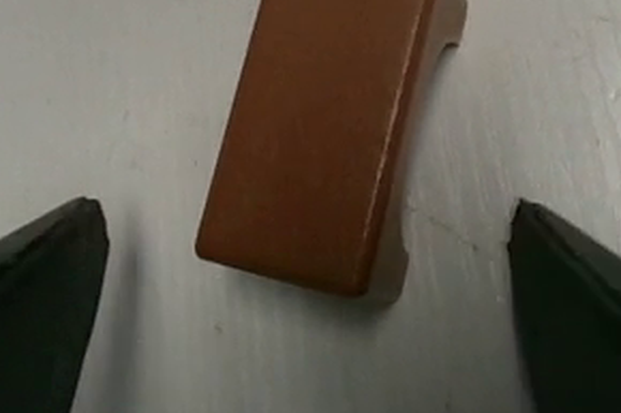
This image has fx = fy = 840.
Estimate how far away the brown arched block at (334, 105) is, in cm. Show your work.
True span ≈ 3.0 cm
Edges: (240, 82), (414, 126)
Span in pixels = sqrt((414 - 240)^2 + (126 - 82)^2) = 179 px
Depth = focal length * true span / span in pixels = 840 * 3.0 / 179 = 14.1 cm
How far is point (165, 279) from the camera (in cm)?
16.9
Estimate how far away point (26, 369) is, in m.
0.106
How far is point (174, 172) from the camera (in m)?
0.173
